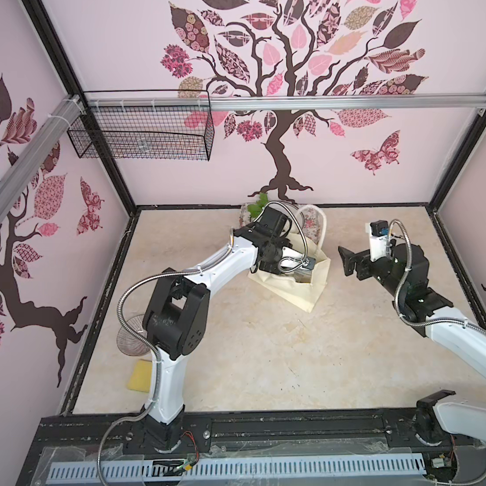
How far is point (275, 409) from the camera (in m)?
0.790
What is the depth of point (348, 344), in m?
0.898
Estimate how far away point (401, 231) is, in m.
0.586
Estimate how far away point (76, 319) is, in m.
0.926
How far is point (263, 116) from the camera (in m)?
1.003
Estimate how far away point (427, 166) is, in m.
1.174
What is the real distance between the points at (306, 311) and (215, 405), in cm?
34.9
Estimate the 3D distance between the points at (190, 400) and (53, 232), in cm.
56.3
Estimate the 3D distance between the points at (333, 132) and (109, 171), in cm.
76.4
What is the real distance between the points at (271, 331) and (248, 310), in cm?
9.9
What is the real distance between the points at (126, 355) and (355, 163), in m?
0.941
